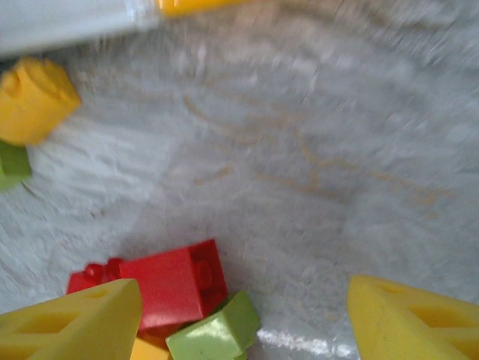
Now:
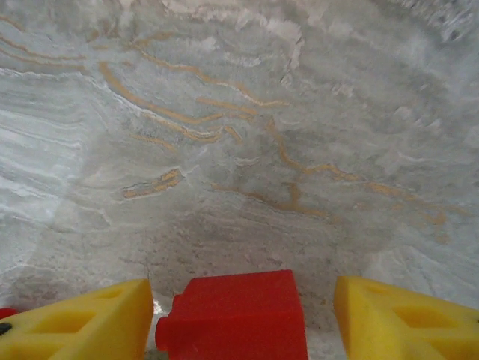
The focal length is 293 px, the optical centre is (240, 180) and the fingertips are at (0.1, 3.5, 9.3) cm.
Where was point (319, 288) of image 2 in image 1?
[332, 252]
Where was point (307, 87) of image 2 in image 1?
[321, 104]
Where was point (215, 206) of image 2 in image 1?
[256, 190]
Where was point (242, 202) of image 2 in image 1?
[275, 187]
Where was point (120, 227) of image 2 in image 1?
[191, 205]
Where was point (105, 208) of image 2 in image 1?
[182, 192]
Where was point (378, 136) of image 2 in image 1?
[375, 136]
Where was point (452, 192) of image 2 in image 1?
[439, 178]
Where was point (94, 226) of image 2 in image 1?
[174, 204]
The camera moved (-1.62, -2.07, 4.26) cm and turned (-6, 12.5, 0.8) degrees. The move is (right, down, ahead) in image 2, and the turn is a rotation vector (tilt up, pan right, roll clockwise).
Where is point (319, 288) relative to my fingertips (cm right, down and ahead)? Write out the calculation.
In image 1: (332, 252)
Lens distortion: small
With the camera's turn undone = (332, 252) rotated by (6, -12.5, -0.8) degrees = (265, 217)
Parallax in y = 217 − 288 = -71 px
Pixels from centre = 217 − 180 = 37 px
Depth = (focal length × move down − pixels from centre × move ahead) ÷ parallax = (293 × (-2.07) − 37 × 4.26) ÷ (-71) = (-606.51 − 157.62) ÷ (-71) = -764.13 ÷ (-71) = 10.8 cm
Right of the camera = (x − centre x) × depth ÷ focal length = (319 − 240) × 10.8 ÷ 293 = 2.9 cm
Down from the camera = (y − centre y) × depth ÷ focal length = (288 − 180) × 10.8 ÷ 293 = 4.0 cm
Offset = (right, down, depth) − fingertips = (2.9, 4.0, 10.8) − (0.1, 3.5, 9.3) = (2.8, 0.5, 1.5) cm
Would the fingertips close on that exact spot? maybe
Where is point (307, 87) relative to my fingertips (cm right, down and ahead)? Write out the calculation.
In image 1: (321, 104)
Lens distortion: small
With the camera's turn undone = (321, 104) rotated by (6, -12.5, -0.8) degrees = (255, 73)
Parallax in x = 255 − 307 = -52 px
Pixels from centre = 255 − 240 = 15 px
Depth = (focal length × move right − pixels from centre × move ahead) ÷ parallax = (293 × (-1.62) − 15 × 4.26) ÷ (-52) = (-474.66 − 63.9) ÷ (-52) = -538.56 ÷ (-52) = 10.4 cm
Right of the camera = (x − centre x) × depth ÷ focal length = (307 − 240) × 10.4 ÷ 293 = 2.4 cm
Down from the camera = (y − centre y) × depth ÷ focal length = (87 − 180) × 10.4 ÷ 293 = -3.3 cm
Offset = (right, down, depth) − fingertips = (2.4, -3.3, 10.4) − (0.1, 3.5, 9.3) = (2.3, -6.8, 1.1) cm
Would the fingertips close on that exact spot? no
